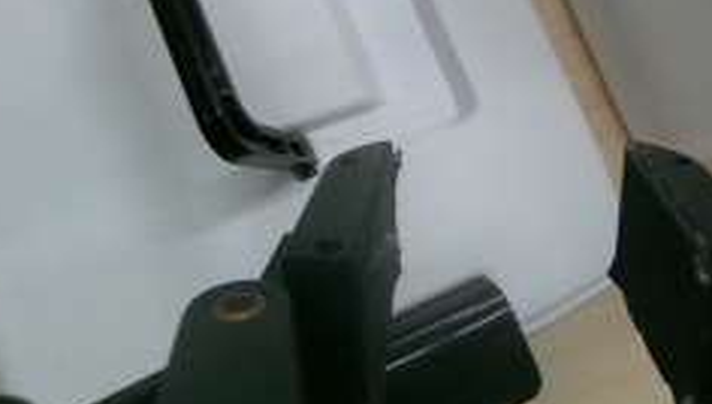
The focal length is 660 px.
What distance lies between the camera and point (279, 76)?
0.189m

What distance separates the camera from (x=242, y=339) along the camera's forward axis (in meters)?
0.070

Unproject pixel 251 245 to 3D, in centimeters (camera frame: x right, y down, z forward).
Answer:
(-2.6, 1.1, 17.8)

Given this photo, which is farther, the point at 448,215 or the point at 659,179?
the point at 448,215

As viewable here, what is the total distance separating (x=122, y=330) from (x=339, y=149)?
0.071 meters

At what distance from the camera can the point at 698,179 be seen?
86 millimetres

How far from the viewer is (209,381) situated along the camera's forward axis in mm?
64

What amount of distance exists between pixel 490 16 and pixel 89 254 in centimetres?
13.2

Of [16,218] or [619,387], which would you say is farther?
[619,387]

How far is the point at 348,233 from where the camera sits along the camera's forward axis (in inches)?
3.17

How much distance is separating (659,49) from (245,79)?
124 mm

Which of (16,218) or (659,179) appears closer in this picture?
(659,179)

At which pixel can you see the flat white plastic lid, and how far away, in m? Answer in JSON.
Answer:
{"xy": [34, 76], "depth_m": 0.178}

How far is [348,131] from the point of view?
0.189m

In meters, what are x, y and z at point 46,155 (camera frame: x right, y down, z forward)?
(-0.077, -0.012, 0.175)

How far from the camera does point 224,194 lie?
0.179 m

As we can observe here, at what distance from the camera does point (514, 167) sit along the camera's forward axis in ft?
0.632

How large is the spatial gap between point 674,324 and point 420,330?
0.096 meters
